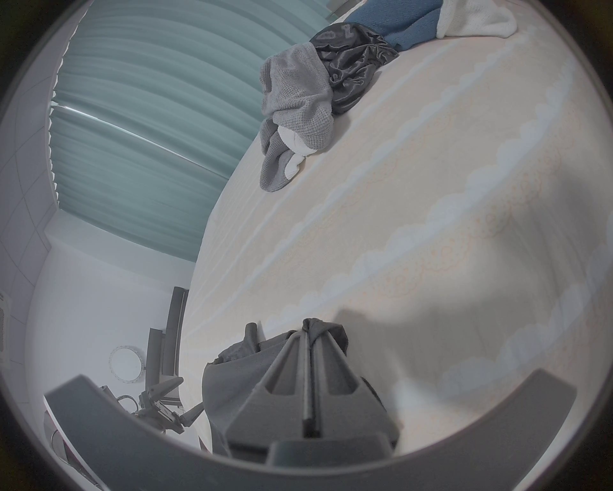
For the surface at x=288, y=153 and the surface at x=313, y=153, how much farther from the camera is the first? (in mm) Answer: 54 mm
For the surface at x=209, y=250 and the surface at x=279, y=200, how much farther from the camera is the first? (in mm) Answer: 413 mm
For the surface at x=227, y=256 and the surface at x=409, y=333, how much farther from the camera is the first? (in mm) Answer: 304 mm
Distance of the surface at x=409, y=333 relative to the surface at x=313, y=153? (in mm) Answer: 214 mm
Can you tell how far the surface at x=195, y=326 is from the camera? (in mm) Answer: 495 mm
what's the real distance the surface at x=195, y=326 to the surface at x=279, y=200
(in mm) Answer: 569 mm
